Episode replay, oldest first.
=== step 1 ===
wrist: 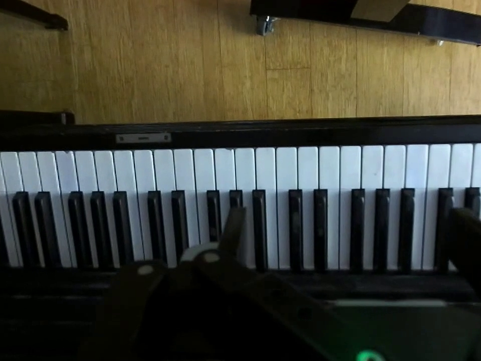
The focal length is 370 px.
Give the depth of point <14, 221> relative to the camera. 48.0 cm
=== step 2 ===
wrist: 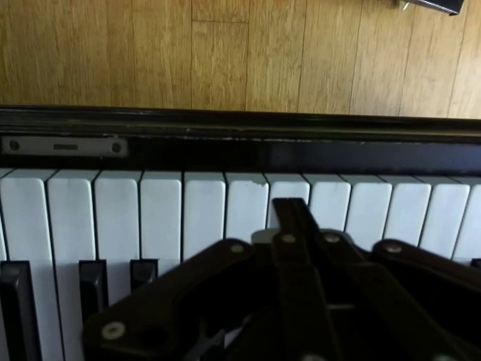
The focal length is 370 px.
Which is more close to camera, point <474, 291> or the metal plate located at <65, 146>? point <474, 291>
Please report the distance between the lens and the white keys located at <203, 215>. 20.3 cm
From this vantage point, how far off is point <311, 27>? 89.5 cm
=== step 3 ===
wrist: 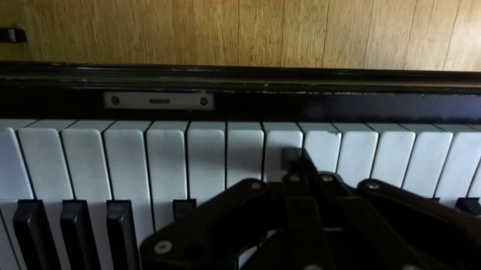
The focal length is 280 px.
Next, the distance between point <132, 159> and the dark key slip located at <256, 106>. 8.3 cm
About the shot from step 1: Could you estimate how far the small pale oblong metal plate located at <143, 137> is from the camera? 45.2 cm
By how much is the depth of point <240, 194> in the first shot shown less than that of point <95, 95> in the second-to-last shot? 43.5 cm
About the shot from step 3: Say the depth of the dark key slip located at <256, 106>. 18.0 cm
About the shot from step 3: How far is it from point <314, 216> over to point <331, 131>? 8.7 cm
